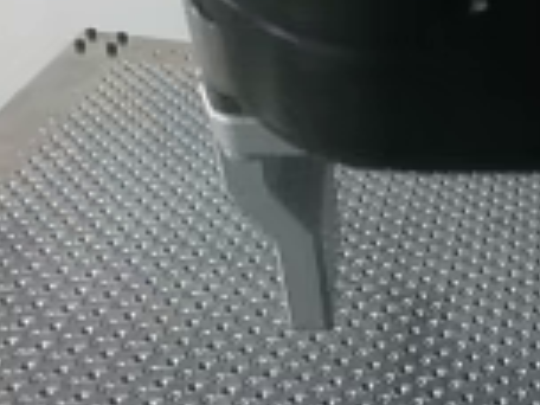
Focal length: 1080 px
### is the camera less than 60 inches away from point (x=516, y=218)
yes

### Determine the distance from point (x=516, y=218) to point (x=140, y=186). Answer in inches.
roughly 11.3 inches

### Depth reading at point (x=140, y=186) in inches?
roughly 33.4 inches

### Verify: point (x=79, y=378) has smaller depth from the camera than point (x=97, y=133).
yes

